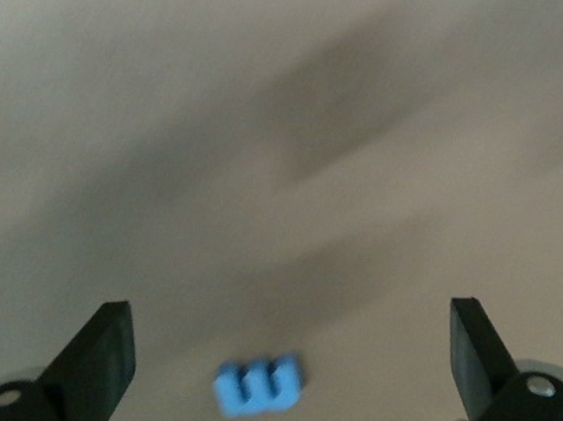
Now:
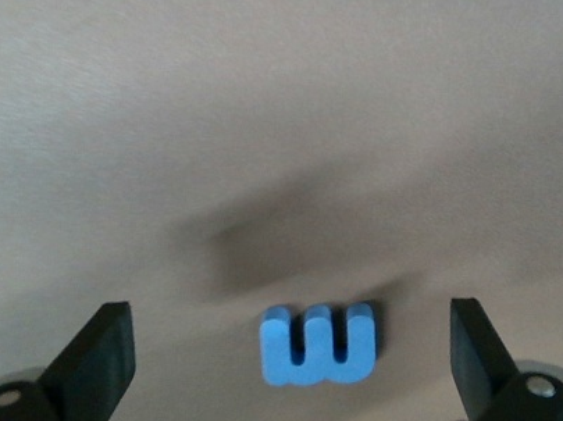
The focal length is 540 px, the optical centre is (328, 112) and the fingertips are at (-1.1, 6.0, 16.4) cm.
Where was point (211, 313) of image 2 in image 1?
[178, 366]
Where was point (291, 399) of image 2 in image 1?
out of view
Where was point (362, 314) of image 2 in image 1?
[288, 365]
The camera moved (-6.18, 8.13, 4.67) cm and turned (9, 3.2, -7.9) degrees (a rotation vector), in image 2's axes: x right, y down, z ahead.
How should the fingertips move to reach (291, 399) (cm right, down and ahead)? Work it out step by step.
Same point in image 1: out of view, so can't triangulate
Depth ≈ 18.4 cm
Right of the camera = (x − centre x) × depth ÷ focal length = (291 − 328) × 18.4 ÷ 540 = -1.3 cm
Down from the camera = (y − centre y) × depth ÷ focal length = (399 − 112) × 18.4 ÷ 540 = 9.8 cm
From the fingertips = (right, down, depth) − fingertips = (-1.3, 9.8, 18.4) − (-1.1, 6.0, 16.4) = (-0.2, 3.8, 2.0) cm
Between the fingers? no
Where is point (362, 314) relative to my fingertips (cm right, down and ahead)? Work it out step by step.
Same point in image 1: (288, 365)
Lens distortion: small
Corrected for the turn = (288, 365) rotated by (-9, -3.2, 7.9) degrees = (208, 469)
Parallax in y = 469 − 314 = 155 px
Pixels from centre = 469 − 112 = 357 px
Depth = (focal length × move down − pixels from centre × move ahead) ÷ parallax = (540 × 8.13 − 357 × 4.67) ÷ 155 = (4390.2 − 1667.19) ÷ 155 = 2723.01 ÷ 155 = 17.6 cm
Right of the camera = (x − centre x) × depth ÷ focal length = (362 − 328) × 17.6 ÷ 540 = 1.1 cm
Down from the camera = (y − centre y) × depth ÷ focal length = (314 − 112) × 17.6 ÷ 540 = 6.6 cm
From the fingertips = (right, down, depth) − fingertips = (1.1, 6.6, 17.6) − (-1.1, 6.0, 16.4) = (2.2, 0.6, 1.2) cm
Between the fingers? maybe
